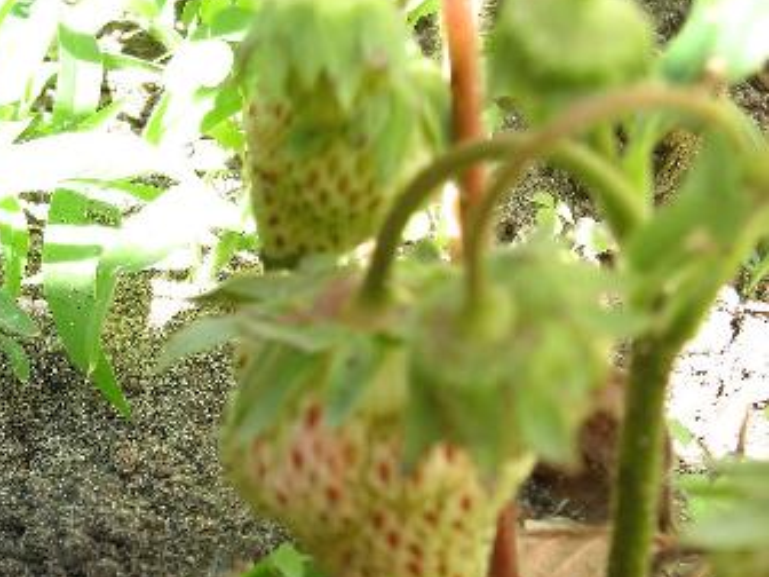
(1) Give the depth of the green strawberry with red seeds located at (406, 415) relative to the camera.
Solution: 21.3 centimeters
